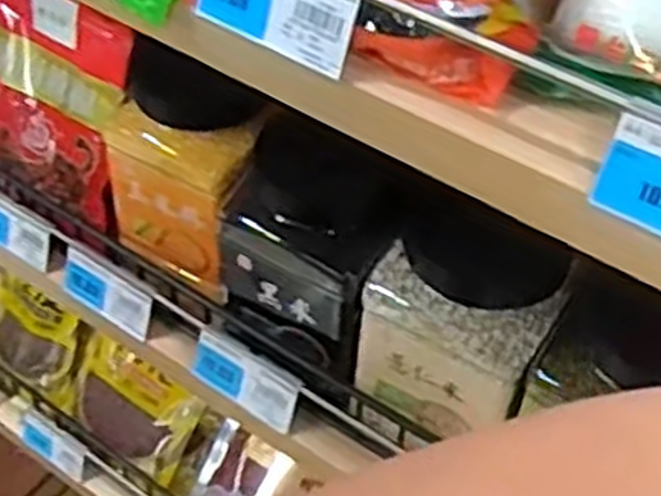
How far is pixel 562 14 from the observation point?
422 mm

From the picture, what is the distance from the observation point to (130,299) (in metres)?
0.718

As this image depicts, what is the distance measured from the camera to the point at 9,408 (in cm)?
100.6

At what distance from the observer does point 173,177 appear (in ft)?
2.213

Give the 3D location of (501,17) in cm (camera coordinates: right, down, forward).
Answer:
(6.9, -9.4, 42.1)

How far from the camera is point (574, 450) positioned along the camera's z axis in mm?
269

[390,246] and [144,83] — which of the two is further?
[144,83]

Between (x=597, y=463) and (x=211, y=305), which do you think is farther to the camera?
(x=211, y=305)

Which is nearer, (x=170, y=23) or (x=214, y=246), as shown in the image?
(x=170, y=23)

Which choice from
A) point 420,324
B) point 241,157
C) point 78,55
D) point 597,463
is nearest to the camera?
point 597,463

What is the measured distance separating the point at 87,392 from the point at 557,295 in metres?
0.571

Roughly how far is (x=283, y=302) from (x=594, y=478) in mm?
385

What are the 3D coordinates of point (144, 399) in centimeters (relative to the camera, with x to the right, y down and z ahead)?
(-17.8, 14.4, 95.0)

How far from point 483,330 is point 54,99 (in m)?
0.358

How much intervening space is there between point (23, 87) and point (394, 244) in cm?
32.4

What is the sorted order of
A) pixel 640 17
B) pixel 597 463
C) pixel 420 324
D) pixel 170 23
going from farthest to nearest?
1. pixel 420 324
2. pixel 170 23
3. pixel 640 17
4. pixel 597 463

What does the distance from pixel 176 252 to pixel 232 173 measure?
0.104 m

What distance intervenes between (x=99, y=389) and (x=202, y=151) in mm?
415

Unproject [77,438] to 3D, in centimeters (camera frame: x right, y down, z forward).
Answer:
(-24.9, 18.7, 97.5)

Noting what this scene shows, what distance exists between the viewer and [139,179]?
685mm

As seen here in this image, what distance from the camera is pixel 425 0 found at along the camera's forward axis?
16.21 inches

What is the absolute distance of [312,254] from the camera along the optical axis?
2.032 ft

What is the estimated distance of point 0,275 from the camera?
3.423 feet
